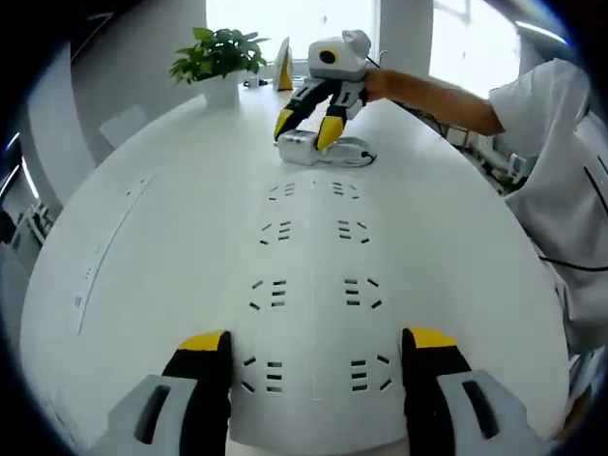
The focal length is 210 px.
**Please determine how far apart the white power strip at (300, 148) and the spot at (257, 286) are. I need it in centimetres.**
~17.6 cm

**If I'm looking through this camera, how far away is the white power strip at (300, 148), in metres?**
~0.231 m

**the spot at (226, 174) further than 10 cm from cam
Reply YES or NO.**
YES

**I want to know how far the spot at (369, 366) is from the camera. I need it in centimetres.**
~7.2 cm

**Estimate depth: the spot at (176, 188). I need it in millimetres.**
~242 mm

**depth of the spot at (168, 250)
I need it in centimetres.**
~16.9 cm

